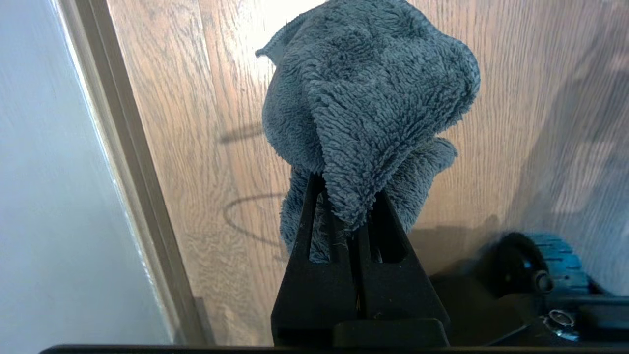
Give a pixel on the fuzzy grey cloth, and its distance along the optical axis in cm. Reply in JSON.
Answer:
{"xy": [363, 88], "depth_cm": 9.7}

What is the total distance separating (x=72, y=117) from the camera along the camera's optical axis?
0.37 meters

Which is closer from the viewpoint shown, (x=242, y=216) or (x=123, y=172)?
(x=123, y=172)

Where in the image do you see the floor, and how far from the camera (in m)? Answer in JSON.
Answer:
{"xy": [197, 123], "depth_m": 0.472}

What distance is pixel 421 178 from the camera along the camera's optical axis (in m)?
0.12

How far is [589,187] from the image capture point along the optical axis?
1.650 feet

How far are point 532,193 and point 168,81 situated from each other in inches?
23.04

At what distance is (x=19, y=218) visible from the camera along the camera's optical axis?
0.31m

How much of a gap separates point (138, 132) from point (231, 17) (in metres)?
0.21

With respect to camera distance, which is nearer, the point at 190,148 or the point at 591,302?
the point at 591,302

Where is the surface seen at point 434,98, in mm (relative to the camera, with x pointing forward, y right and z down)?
(98, 36, -26)

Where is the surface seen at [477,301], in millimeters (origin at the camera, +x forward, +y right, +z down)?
(468, 239, 176)

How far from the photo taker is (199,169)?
19.74 inches

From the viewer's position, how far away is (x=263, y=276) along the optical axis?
1.920 feet

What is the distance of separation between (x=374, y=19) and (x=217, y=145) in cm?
41.4

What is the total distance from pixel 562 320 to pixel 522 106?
285 millimetres

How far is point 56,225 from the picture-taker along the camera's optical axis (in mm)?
345

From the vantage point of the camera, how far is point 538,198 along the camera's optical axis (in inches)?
20.27

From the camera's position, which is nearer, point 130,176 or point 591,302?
point 591,302
